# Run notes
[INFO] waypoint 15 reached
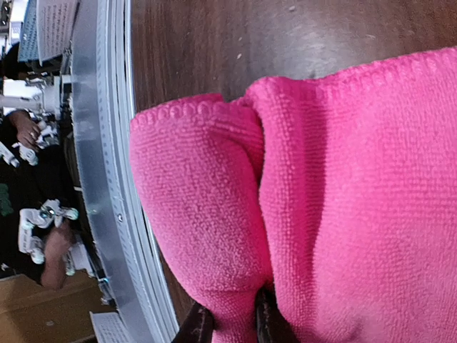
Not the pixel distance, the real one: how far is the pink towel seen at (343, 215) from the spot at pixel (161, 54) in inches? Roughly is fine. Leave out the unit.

5

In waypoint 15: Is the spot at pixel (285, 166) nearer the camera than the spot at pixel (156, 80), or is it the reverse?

spot at pixel (285, 166)

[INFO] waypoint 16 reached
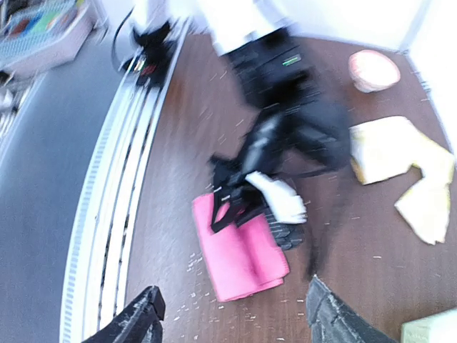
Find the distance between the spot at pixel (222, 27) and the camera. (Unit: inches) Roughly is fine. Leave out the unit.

9

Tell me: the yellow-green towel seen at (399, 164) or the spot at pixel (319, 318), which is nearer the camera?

spot at pixel (319, 318)

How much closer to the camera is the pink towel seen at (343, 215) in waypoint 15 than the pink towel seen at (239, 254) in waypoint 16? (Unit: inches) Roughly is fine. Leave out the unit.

10

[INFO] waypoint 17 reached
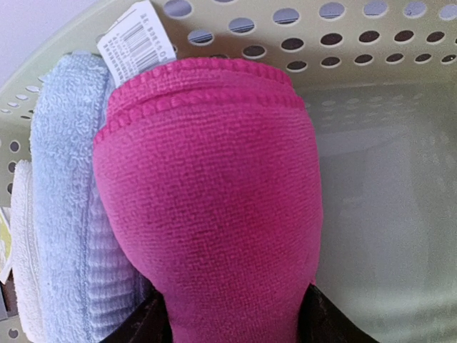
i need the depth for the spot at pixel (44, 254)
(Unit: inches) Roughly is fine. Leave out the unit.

3

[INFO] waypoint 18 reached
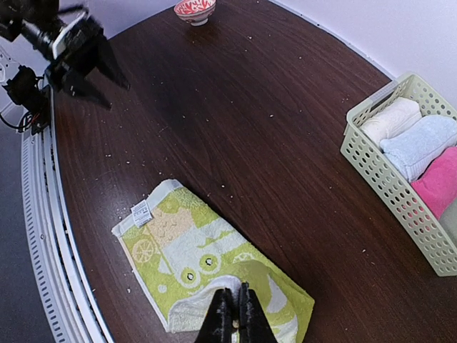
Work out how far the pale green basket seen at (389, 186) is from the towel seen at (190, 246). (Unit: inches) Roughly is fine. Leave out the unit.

11

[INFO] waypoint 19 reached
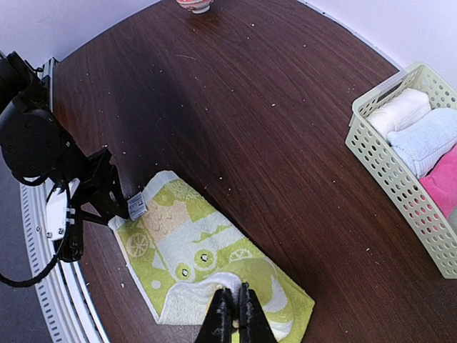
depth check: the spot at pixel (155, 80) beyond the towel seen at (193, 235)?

yes

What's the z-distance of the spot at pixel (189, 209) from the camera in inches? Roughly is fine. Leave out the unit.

12

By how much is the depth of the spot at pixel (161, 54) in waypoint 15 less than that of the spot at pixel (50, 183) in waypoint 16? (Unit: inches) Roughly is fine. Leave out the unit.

11

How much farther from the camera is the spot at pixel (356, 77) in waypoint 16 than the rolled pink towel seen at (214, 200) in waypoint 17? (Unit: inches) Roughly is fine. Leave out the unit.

16

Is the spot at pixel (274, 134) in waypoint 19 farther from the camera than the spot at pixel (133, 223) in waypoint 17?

yes

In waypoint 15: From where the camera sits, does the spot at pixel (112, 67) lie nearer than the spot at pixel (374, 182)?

no

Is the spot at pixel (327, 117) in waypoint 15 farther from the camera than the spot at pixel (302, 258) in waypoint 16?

no

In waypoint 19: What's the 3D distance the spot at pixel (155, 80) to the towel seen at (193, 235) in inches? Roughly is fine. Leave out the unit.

13

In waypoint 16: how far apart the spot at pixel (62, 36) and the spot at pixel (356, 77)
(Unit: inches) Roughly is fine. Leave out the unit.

31

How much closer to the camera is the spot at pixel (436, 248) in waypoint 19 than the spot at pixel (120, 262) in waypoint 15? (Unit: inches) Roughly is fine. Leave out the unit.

5

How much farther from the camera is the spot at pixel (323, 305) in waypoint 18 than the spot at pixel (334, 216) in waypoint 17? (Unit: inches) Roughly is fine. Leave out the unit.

7

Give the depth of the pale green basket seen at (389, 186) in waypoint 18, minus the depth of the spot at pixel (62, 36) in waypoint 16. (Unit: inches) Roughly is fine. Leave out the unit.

-9

